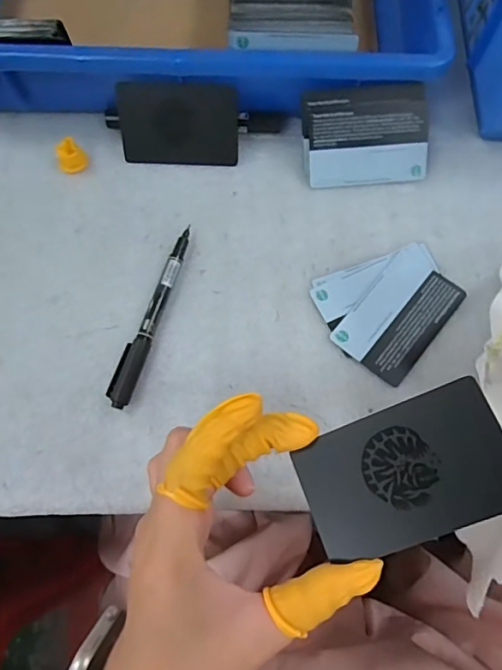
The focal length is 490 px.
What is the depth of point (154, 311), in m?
0.32
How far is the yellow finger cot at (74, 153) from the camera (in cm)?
36.1
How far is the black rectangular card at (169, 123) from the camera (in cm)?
35.0
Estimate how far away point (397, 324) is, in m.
0.32
